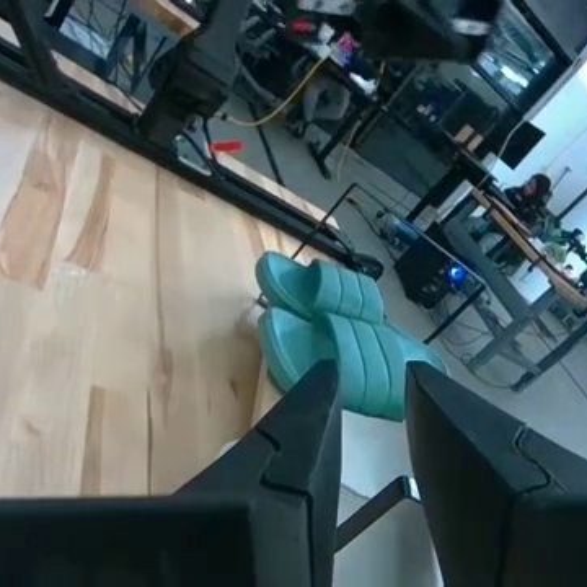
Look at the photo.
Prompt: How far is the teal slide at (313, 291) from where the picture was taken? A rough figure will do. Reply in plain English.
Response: Seen from the camera, the teal slide at (313, 291) lies at a depth of 54 centimetres.

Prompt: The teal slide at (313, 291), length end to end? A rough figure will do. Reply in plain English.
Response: The longest side of the teal slide at (313, 291) is approximately 13 centimetres.

